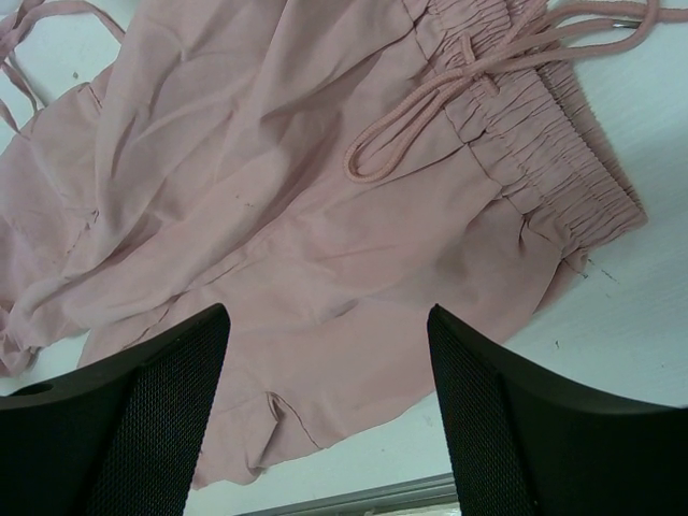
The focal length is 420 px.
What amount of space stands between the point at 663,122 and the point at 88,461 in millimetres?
270

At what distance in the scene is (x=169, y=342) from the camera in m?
0.104

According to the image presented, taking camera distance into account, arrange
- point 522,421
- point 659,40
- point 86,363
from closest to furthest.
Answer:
point 522,421 → point 659,40 → point 86,363

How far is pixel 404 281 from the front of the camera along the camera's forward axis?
0.853 feet

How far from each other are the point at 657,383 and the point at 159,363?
303 mm

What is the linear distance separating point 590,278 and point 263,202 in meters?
0.212

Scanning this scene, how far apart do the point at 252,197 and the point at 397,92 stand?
11.2cm

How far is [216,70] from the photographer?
0.818 feet

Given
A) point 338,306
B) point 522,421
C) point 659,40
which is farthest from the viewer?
point 338,306

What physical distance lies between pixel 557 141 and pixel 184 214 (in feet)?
0.896

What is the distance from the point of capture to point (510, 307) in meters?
0.253

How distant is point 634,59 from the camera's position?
0.206 meters

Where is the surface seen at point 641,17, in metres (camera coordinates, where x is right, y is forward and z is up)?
(0.142, 0.199, 0.118)

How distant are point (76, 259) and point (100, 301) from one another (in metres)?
0.074

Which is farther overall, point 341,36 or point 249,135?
point 249,135

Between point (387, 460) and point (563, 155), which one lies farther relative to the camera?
point (387, 460)

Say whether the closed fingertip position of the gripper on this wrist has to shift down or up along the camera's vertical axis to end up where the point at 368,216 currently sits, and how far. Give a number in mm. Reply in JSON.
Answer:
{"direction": "up", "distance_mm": 47}

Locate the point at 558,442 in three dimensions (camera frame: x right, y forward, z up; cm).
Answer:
(3.0, 5.8, -2.5)

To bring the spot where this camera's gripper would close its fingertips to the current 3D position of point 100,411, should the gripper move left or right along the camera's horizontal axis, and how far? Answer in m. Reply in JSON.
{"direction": "left", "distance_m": 0.035}

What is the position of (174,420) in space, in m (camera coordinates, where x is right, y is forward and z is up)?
(-0.041, 0.101, -0.038)

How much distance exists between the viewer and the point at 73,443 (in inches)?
2.51

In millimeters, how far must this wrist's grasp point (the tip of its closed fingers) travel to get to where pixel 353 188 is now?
132

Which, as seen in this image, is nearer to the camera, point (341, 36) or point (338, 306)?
point (341, 36)

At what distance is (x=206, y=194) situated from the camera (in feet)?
1.042

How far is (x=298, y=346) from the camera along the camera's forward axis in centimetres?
37.1

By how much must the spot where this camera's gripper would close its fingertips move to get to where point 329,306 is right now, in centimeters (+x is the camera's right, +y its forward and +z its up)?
(-0.4, 15.1, -1.4)

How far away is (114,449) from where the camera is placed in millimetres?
75
